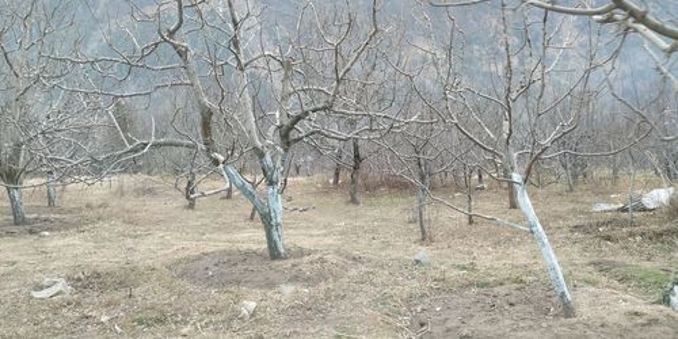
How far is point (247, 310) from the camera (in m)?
6.402
